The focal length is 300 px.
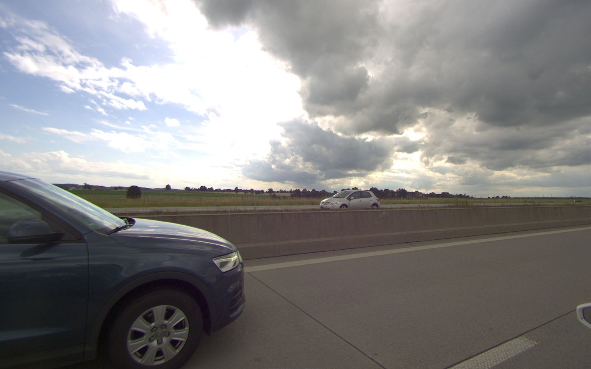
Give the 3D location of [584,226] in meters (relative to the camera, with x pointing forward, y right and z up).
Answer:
(12.87, 12.20, -1.63)

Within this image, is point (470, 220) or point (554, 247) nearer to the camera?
point (554, 247)

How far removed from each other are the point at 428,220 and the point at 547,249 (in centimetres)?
290

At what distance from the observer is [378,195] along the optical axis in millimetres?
20154

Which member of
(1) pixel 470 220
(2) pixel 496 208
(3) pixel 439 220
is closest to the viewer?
(3) pixel 439 220

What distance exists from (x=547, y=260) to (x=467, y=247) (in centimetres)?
157

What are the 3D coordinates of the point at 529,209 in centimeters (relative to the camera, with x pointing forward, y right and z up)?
(1275, 977, -94)

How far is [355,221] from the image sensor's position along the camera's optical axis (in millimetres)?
7871

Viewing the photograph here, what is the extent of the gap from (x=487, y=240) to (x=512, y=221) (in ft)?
13.7

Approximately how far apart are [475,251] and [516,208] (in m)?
6.66

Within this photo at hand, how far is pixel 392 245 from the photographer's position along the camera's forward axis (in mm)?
7826

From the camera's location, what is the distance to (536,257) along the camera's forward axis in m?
6.79

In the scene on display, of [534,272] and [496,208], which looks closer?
[534,272]

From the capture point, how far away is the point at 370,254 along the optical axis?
22.1ft

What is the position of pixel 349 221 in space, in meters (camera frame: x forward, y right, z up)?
(7.78, 1.34, -0.85)

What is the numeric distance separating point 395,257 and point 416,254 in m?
0.60

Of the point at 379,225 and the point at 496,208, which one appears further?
the point at 496,208

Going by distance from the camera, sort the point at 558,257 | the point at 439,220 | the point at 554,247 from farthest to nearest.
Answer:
the point at 439,220 → the point at 554,247 → the point at 558,257

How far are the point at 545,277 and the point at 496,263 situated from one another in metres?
0.92

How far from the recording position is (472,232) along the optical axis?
10297mm

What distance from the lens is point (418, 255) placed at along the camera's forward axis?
667 centimetres

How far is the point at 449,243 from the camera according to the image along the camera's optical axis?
834 cm

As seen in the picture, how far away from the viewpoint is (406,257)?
6.51 meters
